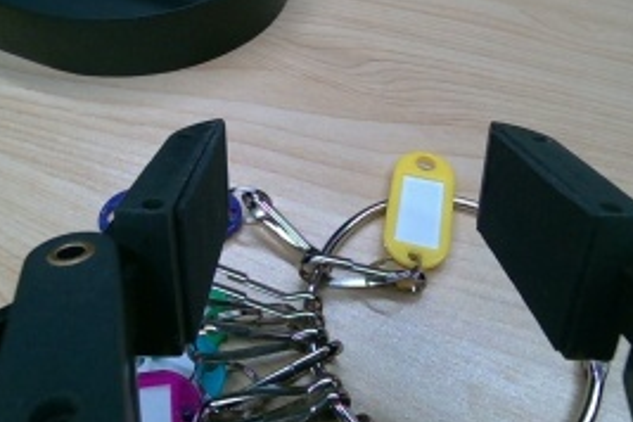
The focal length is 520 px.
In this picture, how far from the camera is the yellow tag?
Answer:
About 0.178 m from the camera.
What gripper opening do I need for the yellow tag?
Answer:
Probably around 0.021 m.
